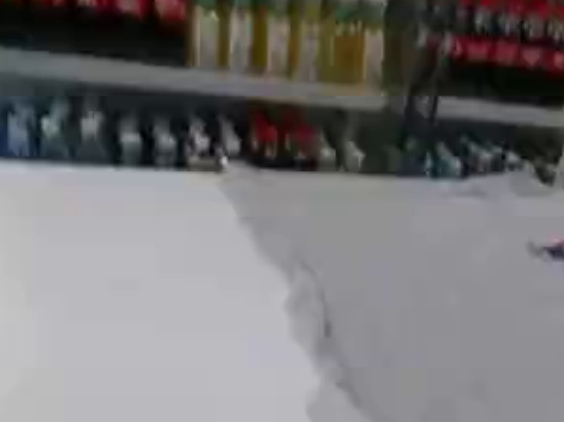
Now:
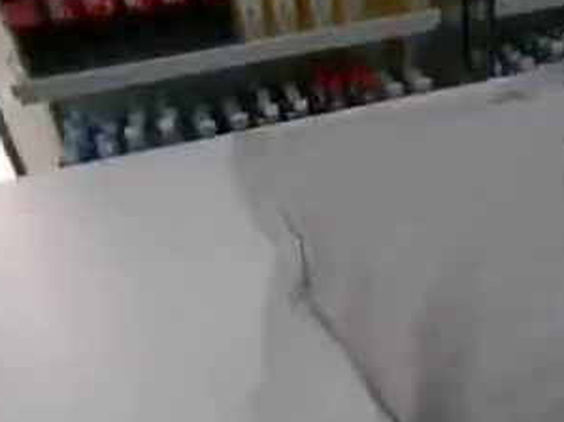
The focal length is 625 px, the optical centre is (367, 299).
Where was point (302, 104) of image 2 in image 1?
[235, 144]
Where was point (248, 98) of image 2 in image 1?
[180, 124]
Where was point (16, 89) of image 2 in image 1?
out of view
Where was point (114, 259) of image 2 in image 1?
out of view
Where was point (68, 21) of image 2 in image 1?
out of view
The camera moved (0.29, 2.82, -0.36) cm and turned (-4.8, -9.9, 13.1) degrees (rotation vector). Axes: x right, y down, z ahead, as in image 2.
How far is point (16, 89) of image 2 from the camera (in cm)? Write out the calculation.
In image 1: out of view, so can't triangulate
Depth by eye ~ 120.1 cm
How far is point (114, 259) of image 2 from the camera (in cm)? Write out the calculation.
In image 1: out of view, so can't triangulate
Depth by eye ~ 44.3 cm
